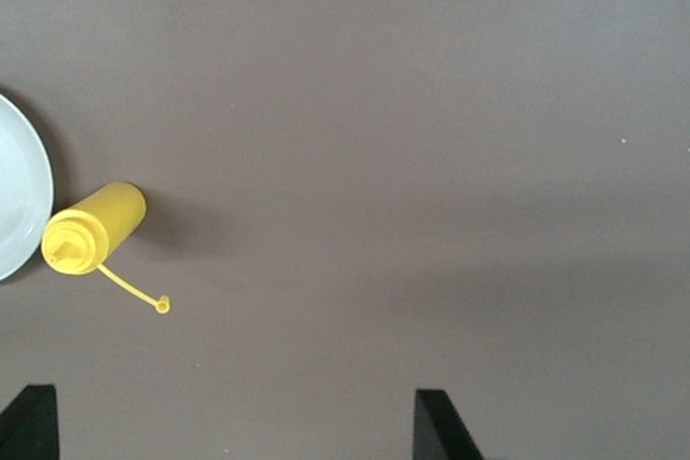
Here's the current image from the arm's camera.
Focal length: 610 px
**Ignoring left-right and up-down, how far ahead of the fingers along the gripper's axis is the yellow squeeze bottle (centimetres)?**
about 26.1 cm

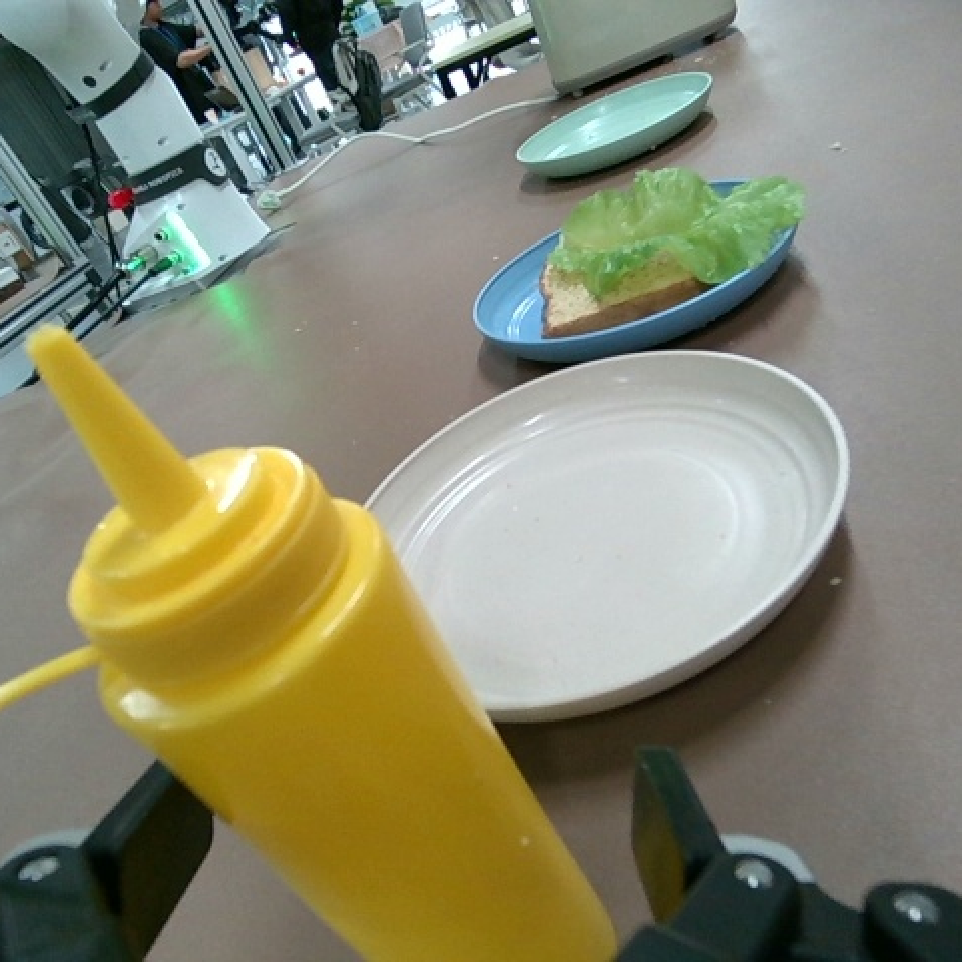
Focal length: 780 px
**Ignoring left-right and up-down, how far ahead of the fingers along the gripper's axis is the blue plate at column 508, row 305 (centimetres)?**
about 35.5 cm

